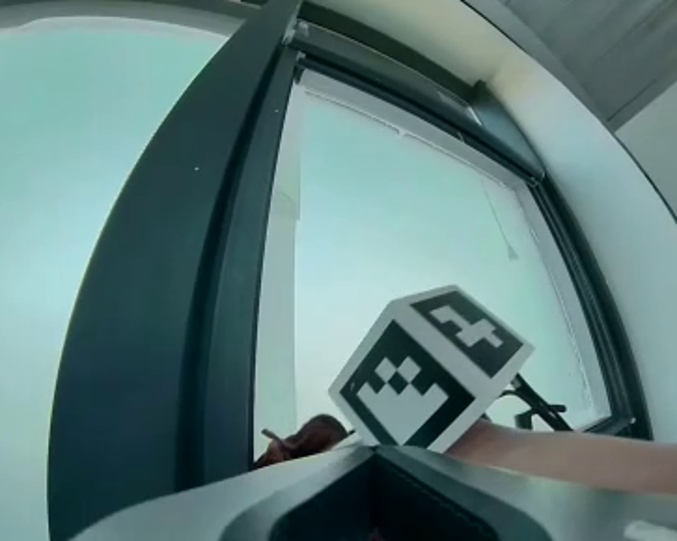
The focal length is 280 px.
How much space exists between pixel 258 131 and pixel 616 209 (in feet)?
3.107

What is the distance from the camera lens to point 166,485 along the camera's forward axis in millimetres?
115

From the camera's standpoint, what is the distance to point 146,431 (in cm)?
12.6

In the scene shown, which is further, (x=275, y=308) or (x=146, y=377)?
(x=275, y=308)

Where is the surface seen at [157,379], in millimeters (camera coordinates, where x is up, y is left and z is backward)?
(-60, 107, -144)

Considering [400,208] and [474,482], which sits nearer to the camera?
[474,482]

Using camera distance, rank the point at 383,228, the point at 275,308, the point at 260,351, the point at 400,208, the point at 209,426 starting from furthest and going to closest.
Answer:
the point at 400,208
the point at 383,228
the point at 275,308
the point at 260,351
the point at 209,426

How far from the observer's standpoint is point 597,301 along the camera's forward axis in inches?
22.46

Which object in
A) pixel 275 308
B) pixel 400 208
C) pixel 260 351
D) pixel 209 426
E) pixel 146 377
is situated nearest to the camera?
pixel 146 377

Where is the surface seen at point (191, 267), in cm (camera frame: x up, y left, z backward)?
(0.4, 10.4, -19.0)

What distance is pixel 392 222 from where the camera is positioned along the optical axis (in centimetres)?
49.8

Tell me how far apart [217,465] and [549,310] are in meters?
0.748

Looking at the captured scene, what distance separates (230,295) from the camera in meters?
0.222

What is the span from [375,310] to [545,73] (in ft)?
4.538

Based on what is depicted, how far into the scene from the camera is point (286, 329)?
31.4 centimetres

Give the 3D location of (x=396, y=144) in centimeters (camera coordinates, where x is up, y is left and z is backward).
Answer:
(31.8, -13.9, -68.0)

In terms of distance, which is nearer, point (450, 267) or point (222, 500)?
point (222, 500)

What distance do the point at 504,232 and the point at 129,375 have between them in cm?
80.2

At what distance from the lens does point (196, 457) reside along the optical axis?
5.85 inches

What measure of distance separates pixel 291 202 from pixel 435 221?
299 millimetres

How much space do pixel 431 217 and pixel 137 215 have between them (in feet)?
1.657

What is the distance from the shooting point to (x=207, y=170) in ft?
0.799

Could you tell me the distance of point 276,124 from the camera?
0.366m
